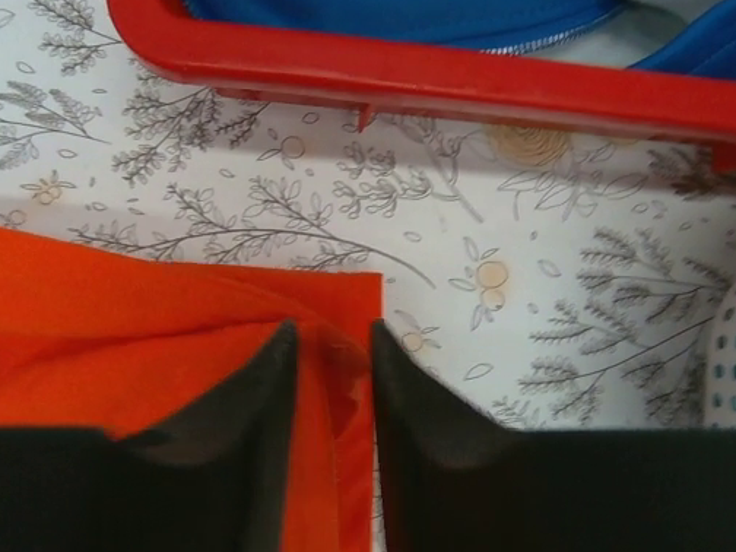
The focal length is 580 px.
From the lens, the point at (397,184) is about 22.8 cm away.
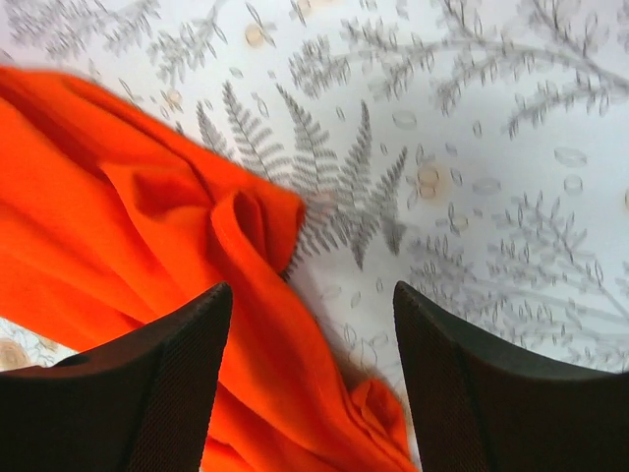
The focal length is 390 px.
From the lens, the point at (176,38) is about 19.8 cm away.
